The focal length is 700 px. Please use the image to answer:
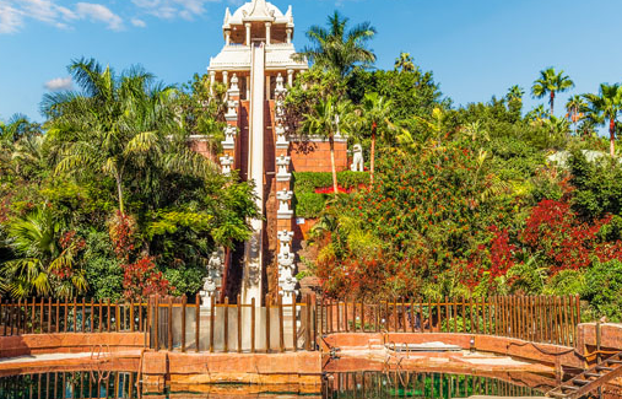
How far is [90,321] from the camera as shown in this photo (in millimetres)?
17126

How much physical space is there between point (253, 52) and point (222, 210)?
28.1m

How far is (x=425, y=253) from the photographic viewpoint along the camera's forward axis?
67.2 feet

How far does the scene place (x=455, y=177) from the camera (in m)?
22.0

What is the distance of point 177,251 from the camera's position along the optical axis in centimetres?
2128

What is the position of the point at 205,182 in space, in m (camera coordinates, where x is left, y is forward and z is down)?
(3.51, 22.97, -0.57)

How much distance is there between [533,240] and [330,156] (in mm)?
22467

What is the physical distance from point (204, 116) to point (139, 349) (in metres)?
27.3

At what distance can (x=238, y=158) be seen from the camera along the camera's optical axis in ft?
129

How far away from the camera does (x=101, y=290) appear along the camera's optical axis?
58.7ft

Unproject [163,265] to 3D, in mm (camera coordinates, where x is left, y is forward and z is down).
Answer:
(4402, 20627, 1977)

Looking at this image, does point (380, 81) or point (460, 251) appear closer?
point (460, 251)

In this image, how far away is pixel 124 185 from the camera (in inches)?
829

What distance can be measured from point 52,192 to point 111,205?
1.70 m

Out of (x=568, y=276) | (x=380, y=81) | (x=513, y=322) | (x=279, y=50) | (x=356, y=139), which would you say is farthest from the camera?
(x=279, y=50)

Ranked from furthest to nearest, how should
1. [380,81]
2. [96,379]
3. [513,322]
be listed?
[380,81]
[513,322]
[96,379]

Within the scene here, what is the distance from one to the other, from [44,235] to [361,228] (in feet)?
32.5

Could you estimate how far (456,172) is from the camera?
22.0m

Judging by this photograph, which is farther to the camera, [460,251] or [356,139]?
[356,139]

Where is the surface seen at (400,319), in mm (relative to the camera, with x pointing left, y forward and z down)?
(-2375, 18748, 3201)

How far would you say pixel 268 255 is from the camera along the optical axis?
95.9 feet

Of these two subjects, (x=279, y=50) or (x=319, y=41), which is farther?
(x=279, y=50)

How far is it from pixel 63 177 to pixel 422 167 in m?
11.1
